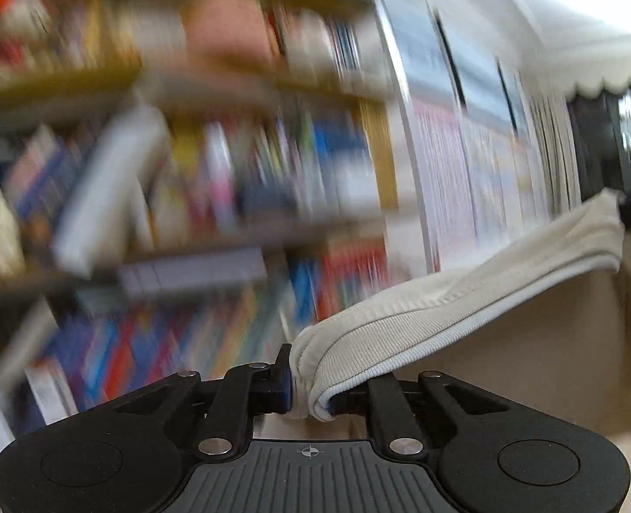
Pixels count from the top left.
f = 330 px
> What is the depth value of pixel 155,476?
4.5 centimeters.
> How far away from the viewer does pixel 466,71 sit?
169.3 centimeters.
> Distance of pixel 518,50 from the lens?
241.5 centimeters.
> Is pixel 538,85 at a shallower depth than pixel 217,242? (yes/no)
No.
> Based on this photo, what's the distance between pixel 217,242 and pixel 117,301?
18.5 centimeters.
> How far do you reckon pixel 518,50 is from pixel 86,195?
381.9 centimeters.
> Which one is deeper in the image, pixel 86,195 or pixel 117,301?
Pixel 117,301.
> Checking: how far is pixel 538,85 from pixel 155,476?
396.1 centimeters.
